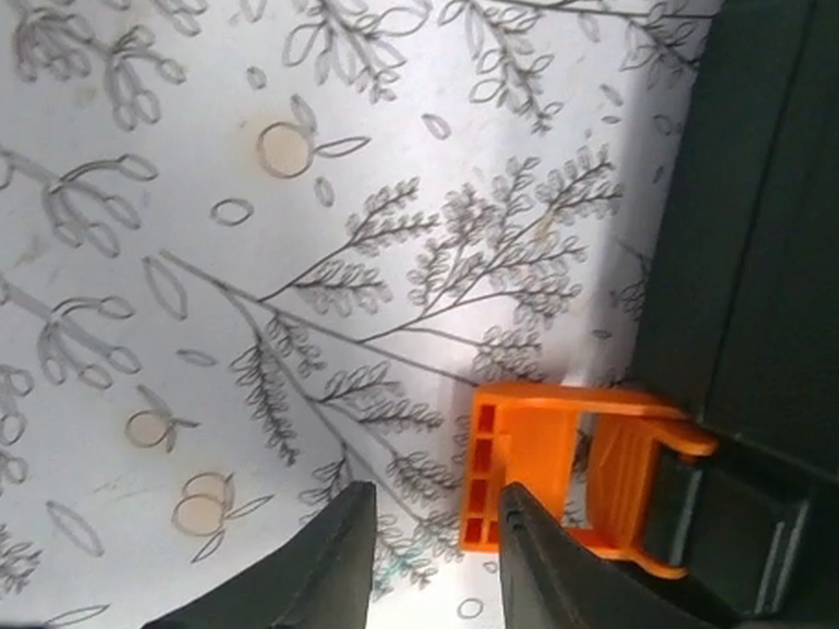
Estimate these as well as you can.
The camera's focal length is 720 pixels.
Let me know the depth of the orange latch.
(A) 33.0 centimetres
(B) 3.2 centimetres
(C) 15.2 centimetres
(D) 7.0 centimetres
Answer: C
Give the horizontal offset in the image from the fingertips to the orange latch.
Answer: right by 1.9 centimetres
